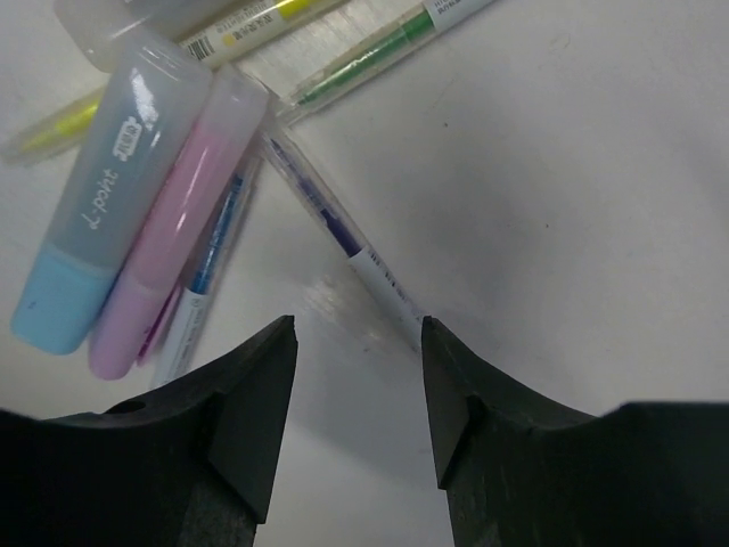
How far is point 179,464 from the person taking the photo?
0.204 ft

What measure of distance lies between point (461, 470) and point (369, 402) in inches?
4.39

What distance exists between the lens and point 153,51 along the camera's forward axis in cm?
11.7

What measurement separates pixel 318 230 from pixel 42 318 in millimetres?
98

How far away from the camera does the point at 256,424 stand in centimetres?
10.1

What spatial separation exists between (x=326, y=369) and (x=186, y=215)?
0.082 meters

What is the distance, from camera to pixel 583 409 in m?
0.192

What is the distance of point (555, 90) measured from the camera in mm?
139

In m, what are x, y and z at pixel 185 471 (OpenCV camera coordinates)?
(-0.027, 0.029, 0.064)

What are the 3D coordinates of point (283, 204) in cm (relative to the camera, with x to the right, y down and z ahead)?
(-3.1, -2.2, 15.3)

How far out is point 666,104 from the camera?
141 mm

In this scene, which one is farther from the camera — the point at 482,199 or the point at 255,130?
the point at 482,199

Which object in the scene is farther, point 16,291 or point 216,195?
point 16,291

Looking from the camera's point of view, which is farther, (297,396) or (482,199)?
(297,396)

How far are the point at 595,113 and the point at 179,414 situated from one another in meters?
0.145

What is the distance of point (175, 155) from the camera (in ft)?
0.422

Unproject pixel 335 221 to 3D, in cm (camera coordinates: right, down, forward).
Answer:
(-1.3, -1.7, 15.5)

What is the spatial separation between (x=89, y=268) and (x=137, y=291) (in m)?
0.016

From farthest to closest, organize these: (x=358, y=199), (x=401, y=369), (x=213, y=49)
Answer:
(x=401, y=369) → (x=358, y=199) → (x=213, y=49)

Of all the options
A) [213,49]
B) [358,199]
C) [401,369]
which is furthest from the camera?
[401,369]

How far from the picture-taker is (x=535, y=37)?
5.24 inches

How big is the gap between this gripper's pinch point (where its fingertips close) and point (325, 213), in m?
0.040

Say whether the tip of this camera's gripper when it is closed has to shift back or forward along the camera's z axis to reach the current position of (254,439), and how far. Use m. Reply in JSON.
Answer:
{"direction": "back", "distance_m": 0.050}

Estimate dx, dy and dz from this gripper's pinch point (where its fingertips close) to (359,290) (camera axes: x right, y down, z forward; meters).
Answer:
(0.000, -0.012, 0.018)

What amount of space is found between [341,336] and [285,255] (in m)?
0.039

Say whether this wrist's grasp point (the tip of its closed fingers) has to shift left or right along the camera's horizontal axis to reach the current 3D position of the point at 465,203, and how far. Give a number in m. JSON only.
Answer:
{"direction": "right", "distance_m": 0.037}

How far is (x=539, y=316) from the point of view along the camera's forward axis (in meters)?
0.173
